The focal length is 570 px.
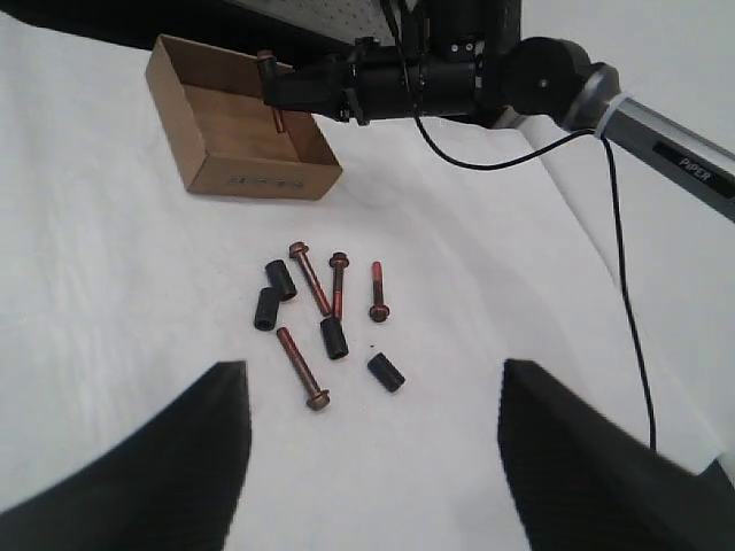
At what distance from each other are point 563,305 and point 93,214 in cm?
57.9

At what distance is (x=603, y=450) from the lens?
0.081 m

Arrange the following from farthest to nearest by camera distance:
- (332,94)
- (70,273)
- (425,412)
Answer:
(425,412), (332,94), (70,273)

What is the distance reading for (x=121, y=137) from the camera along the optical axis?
1.643 ft

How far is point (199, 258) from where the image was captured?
1.555ft

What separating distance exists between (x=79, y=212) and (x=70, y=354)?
0.117 metres

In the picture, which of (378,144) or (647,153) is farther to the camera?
(378,144)

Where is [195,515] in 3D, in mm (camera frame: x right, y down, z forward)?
(-26, 41, 88)

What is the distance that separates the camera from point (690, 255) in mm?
813

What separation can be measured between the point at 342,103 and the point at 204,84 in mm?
207

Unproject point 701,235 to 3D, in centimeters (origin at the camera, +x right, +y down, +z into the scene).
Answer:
(46.6, -2.1, 80.2)

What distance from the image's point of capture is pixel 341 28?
2.424ft

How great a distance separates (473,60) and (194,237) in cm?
27.2

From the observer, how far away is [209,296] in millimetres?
459

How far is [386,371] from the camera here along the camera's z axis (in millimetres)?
501

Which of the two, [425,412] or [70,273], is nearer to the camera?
[70,273]

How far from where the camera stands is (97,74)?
52.6 centimetres
